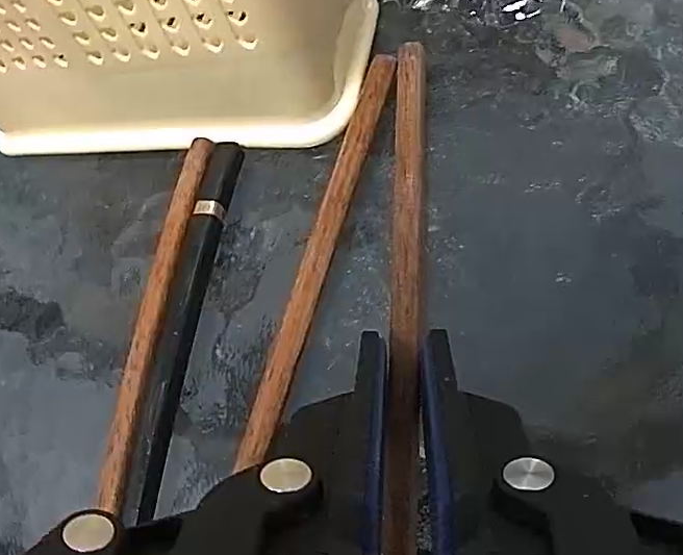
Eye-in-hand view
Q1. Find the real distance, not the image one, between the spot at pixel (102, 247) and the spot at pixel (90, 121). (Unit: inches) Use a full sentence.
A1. The segment joining the spot at pixel (102, 247) and the spot at pixel (90, 121) has a length of 1.6 inches.

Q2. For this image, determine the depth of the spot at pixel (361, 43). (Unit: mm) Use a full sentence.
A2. The distance from the camera to the spot at pixel (361, 43) is 173 millimeters.

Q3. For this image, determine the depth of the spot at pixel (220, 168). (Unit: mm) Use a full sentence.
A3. Seen from the camera, the spot at pixel (220, 168) lies at a depth of 166 millimeters.

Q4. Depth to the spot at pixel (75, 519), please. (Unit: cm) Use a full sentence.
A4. The range from the camera to the spot at pixel (75, 519) is 7.3 centimeters.

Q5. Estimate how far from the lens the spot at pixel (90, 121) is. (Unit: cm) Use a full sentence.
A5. From the viewpoint of this photo, the spot at pixel (90, 121) is 17.9 centimeters away.

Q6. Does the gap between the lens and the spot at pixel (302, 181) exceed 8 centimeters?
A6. Yes

